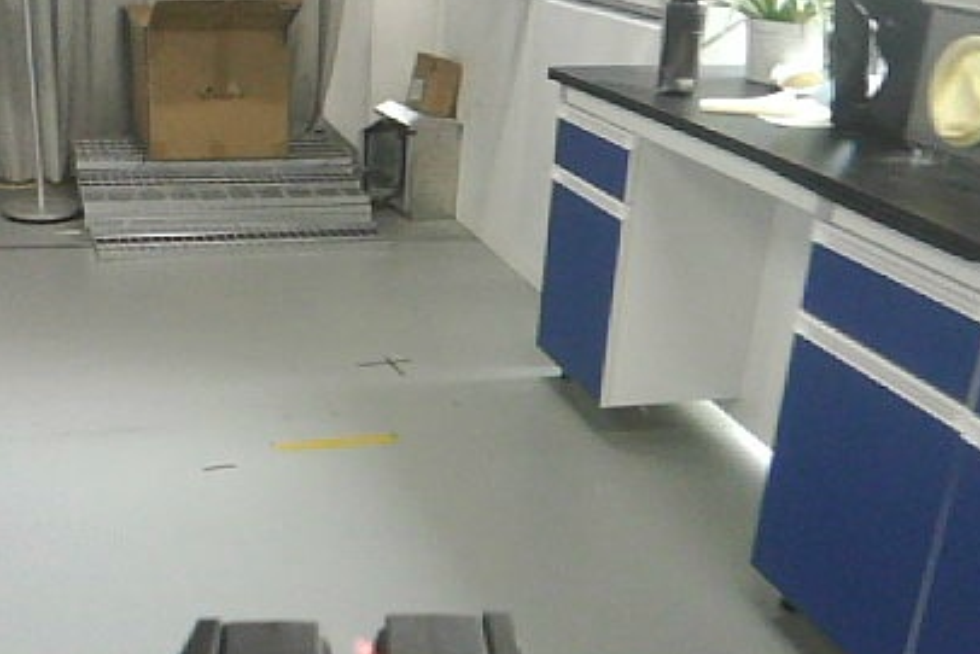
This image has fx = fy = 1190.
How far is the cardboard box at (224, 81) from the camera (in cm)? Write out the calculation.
Actual size ≈ 51.7 cm
Opposite edges: (220, 2), (229, 158)
Size in pixels = √((229 - 220)² + (158 - 2)²) = 156 px
Distance = focal length × actual size / size in pixels = 1190 × 51.7 / 156 = 394.4 cm
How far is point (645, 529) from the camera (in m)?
2.244
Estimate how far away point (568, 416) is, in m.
2.719
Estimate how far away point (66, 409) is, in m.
2.639
